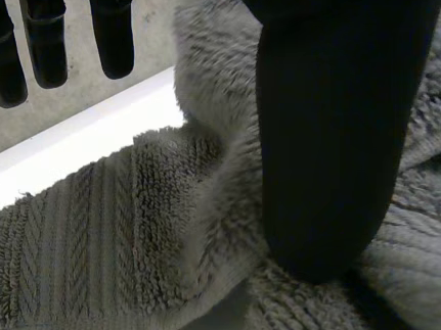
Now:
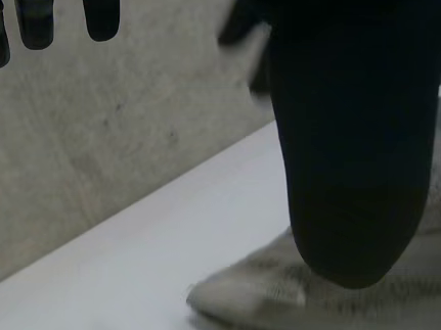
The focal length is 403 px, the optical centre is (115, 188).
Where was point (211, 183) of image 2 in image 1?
[107, 115]
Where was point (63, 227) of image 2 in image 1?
out of view
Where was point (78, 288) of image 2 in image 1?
out of view
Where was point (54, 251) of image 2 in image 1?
out of view
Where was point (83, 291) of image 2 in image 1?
out of view
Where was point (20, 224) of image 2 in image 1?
out of view
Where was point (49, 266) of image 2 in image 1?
out of view
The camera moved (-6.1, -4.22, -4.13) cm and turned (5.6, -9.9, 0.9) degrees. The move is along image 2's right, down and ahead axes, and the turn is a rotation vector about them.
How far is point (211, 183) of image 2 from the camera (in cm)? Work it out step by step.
Match in image 1: (107, 115)
Lens distortion: small
Corrected for the turn = (107, 115) rotated by (-5.6, 9.9, -0.9) degrees = (176, 154)
Parallax in x = 176 − 211 = -35 px
Pixels from centre = 176 − 115 = 61 px
Depth = (focal length × move right − pixels from centre × move ahead) / parallax = (403 × (-6.1) − 61 × (-4.13)) / (-35) = (-2458.3 − (-251.93)) / (-35) = -2206.37 / (-35) = 63.0 cm
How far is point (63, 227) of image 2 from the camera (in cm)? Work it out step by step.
Match in image 1: out of view, so can't triangulate
Depth by eye ≈ 67.8 cm
